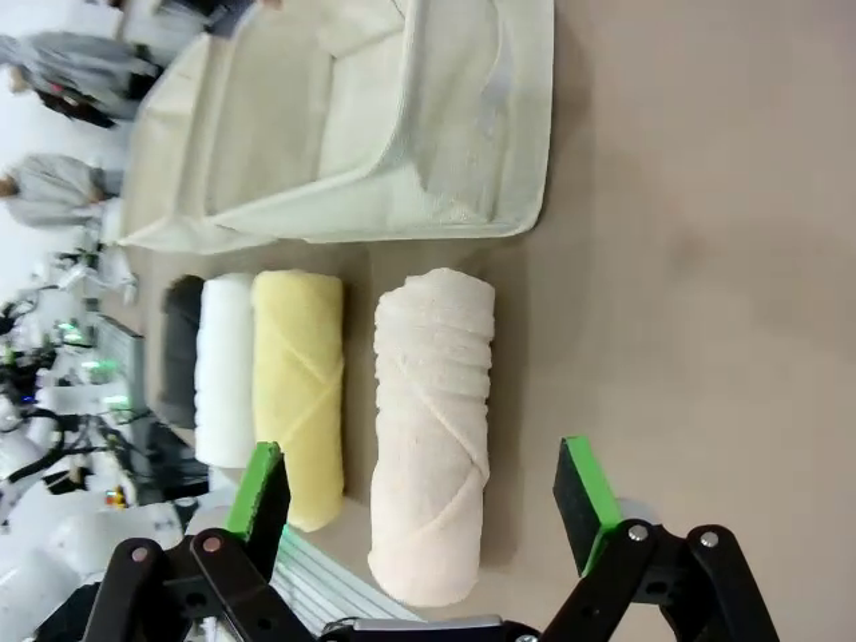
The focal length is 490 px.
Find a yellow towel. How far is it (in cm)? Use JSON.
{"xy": [298, 304], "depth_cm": 38.7}
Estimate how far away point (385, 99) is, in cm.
40.4
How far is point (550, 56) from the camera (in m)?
0.283
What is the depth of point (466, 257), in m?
0.342
